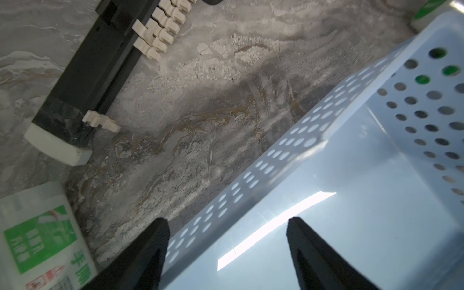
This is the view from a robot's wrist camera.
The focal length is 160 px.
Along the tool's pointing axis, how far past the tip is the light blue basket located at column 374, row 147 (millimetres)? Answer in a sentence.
For the fingertips to be even with the light blue basket located at column 374, row 147, the arm must advance 92 millimetres.
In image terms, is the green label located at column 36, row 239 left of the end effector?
Yep.
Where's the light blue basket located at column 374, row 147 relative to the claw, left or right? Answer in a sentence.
To grasp the light blue basket located at column 374, row 147, the jaws have to slide right.
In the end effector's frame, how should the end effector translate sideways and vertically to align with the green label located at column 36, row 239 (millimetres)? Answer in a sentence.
Move the gripper 149 millimetres to the left and 35 millimetres down.
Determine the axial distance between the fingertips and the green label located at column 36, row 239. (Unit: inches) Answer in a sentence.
To be level with the green label located at column 36, row 239, the gripper must still advance 0.7 inches.
